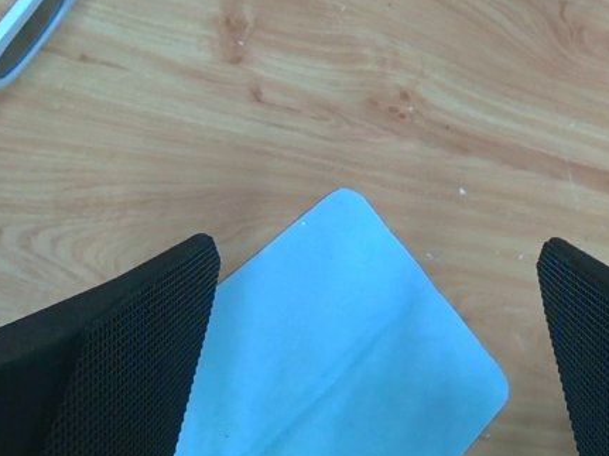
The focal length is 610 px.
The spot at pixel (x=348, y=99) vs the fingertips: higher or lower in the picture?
higher
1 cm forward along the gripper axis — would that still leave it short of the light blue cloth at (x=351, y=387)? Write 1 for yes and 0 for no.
1
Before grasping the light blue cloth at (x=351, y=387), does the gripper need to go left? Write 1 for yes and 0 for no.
1
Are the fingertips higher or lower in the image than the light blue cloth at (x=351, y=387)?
higher
